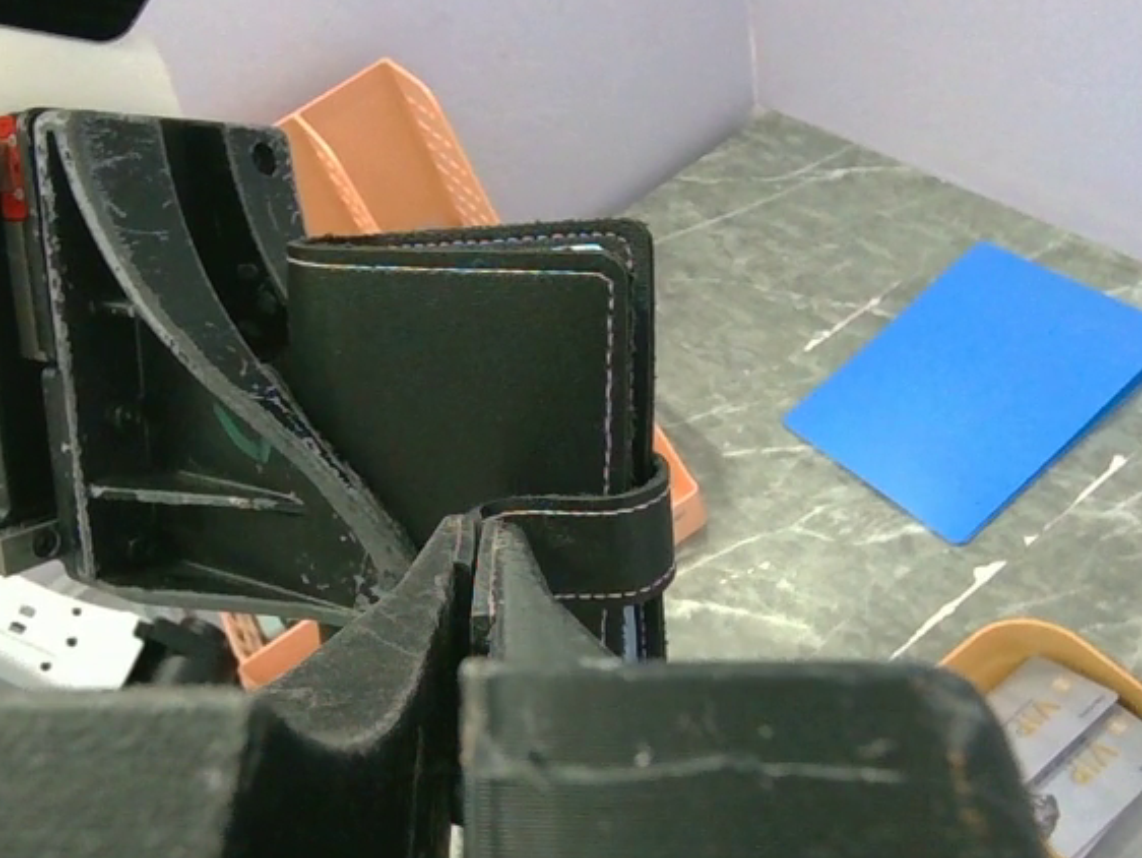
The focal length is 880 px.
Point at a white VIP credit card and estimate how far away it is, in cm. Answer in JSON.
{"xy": [1051, 702], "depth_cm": 47.6}
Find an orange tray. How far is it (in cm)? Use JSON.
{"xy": [1008, 641], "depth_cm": 49.9}
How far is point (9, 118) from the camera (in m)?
0.168
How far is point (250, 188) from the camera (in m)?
0.196
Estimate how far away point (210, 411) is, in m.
0.183
